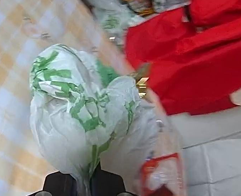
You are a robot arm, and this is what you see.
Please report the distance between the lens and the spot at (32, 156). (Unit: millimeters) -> 250 mm.
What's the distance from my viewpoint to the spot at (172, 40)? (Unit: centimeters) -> 73.6 cm.
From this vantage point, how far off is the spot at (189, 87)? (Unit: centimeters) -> 70.5 cm.
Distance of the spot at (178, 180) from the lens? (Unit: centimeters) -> 45.3 cm.
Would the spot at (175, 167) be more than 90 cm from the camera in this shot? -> No.
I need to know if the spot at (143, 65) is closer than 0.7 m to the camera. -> Yes.
